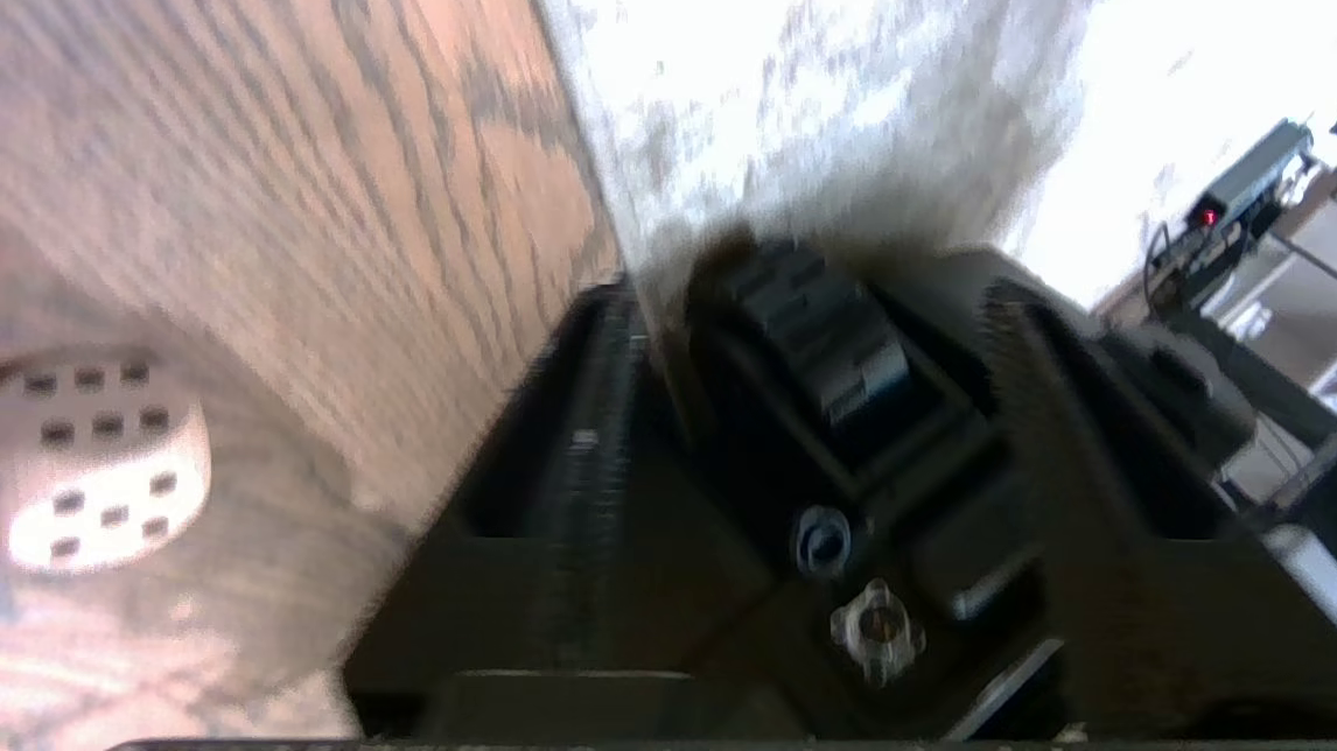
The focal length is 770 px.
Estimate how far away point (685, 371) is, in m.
0.431
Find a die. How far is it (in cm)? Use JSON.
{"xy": [99, 460], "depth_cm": 22.9}
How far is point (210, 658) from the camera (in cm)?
40.0
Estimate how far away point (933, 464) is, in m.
0.337
